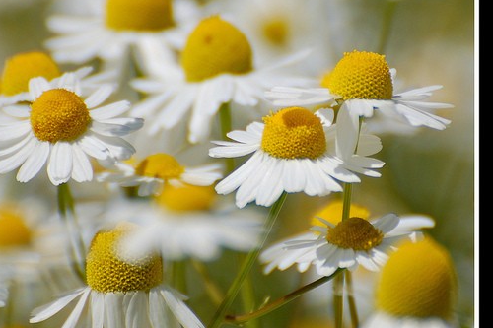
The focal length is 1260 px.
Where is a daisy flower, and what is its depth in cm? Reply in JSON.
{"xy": [366, 93], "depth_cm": 13.9}
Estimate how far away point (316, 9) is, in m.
0.23
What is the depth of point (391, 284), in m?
0.14
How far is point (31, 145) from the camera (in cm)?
14.2
